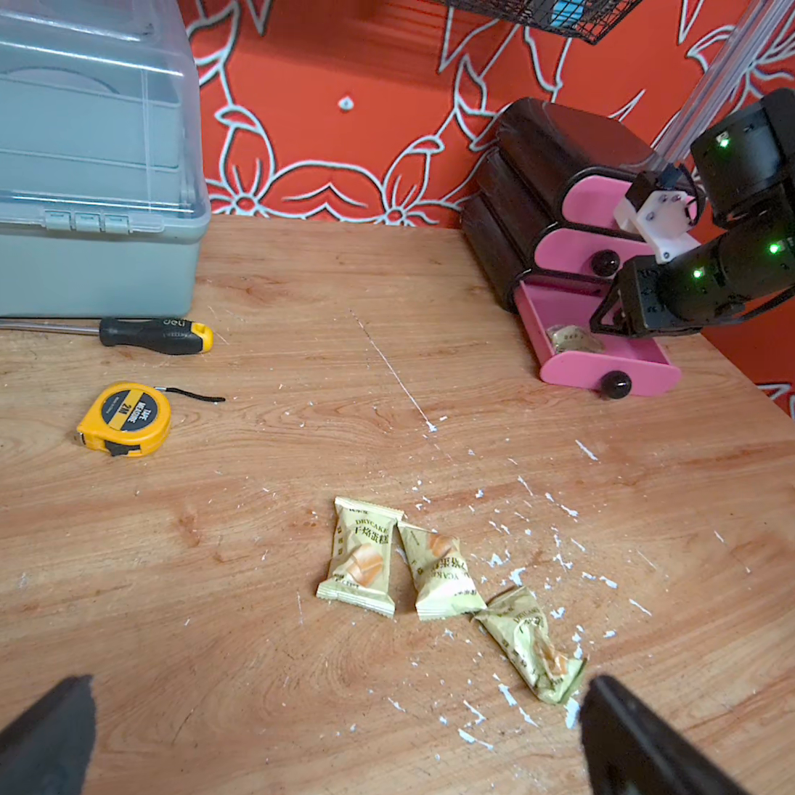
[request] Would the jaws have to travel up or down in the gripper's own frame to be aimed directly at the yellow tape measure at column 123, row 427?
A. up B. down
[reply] B
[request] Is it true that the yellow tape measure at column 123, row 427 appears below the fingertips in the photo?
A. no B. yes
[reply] A
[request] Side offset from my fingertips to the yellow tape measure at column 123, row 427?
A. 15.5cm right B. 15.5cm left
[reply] B
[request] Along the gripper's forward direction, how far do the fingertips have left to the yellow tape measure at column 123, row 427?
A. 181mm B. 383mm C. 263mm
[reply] C
